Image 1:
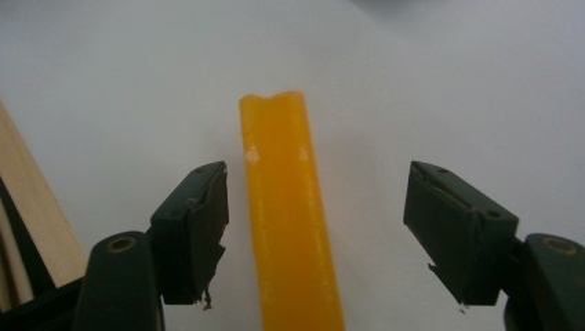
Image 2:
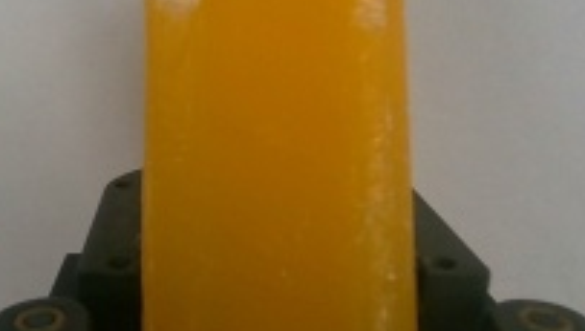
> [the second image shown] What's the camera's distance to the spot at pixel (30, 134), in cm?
12.9 cm.
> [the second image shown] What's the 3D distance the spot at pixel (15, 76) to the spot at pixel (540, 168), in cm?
11.3 cm.
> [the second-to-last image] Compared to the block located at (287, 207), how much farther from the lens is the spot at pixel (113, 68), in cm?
9.5 cm.
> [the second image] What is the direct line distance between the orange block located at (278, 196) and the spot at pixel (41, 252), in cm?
7.9 cm.
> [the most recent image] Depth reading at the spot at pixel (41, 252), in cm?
12.8 cm.
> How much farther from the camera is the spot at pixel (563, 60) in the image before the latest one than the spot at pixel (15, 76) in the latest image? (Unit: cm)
7.5 cm.
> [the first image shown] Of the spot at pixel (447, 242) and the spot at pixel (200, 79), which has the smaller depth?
The spot at pixel (447, 242).
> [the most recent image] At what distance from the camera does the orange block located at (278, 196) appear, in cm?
7.0 cm.
